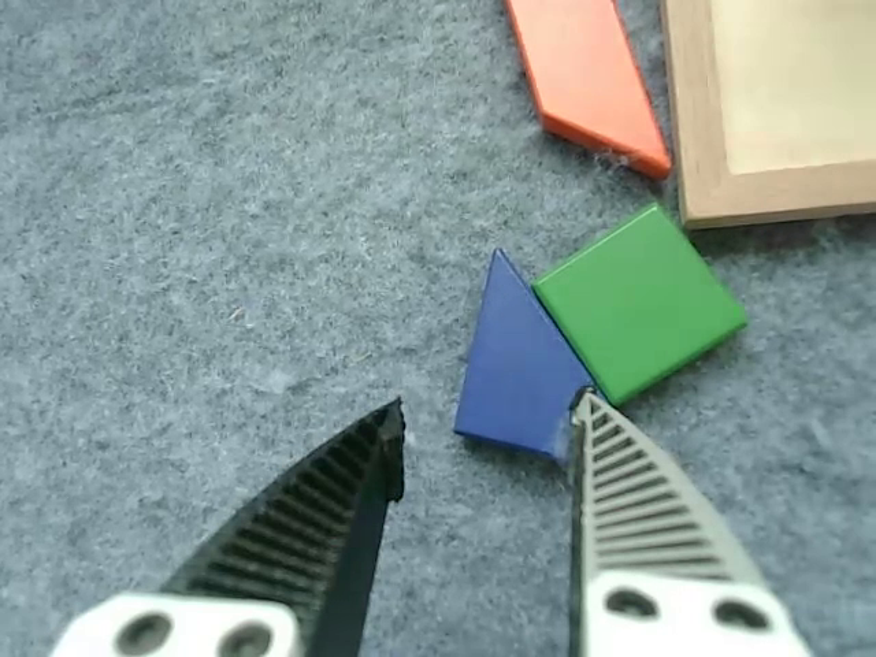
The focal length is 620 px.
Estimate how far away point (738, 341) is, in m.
0.14
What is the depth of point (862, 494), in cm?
13.2
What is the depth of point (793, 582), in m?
0.13
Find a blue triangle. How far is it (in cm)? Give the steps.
Pixel: (513, 372)
Edges: (472, 343), (584, 368)
Apparent size = sqrt((584 - 472)^2 + (368 - 343)^2) = 115 px
Actual size: about 2.7 cm
Distance from the camera = focal length * actual size / apparent size = 620 * 2.7 / 115 = 14.6 cm
